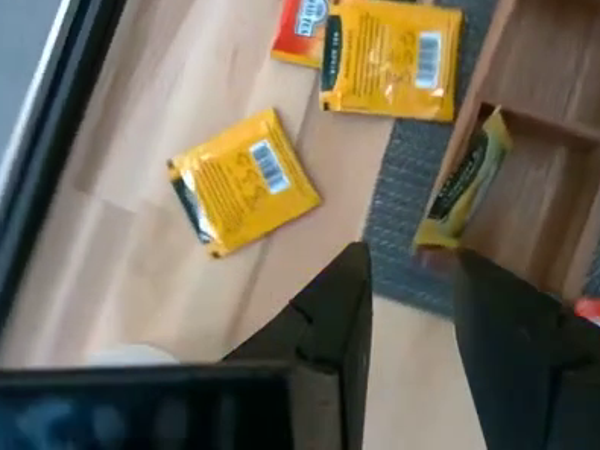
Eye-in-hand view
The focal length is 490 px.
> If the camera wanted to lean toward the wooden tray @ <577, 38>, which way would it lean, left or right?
right
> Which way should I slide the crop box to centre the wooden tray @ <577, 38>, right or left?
right
